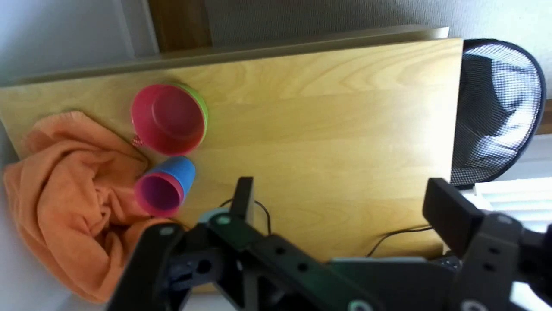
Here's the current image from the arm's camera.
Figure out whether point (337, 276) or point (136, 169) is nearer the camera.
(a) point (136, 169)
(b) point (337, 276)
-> b
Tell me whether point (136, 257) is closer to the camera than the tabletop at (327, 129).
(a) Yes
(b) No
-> a
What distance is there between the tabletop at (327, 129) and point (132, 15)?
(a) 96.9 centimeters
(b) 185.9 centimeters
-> a
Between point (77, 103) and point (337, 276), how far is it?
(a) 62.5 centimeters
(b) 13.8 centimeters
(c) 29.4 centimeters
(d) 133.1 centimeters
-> a
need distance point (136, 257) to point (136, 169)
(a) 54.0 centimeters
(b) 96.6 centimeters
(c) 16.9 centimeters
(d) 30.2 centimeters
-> a
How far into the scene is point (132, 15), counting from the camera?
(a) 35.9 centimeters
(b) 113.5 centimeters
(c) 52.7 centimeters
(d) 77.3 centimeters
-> b
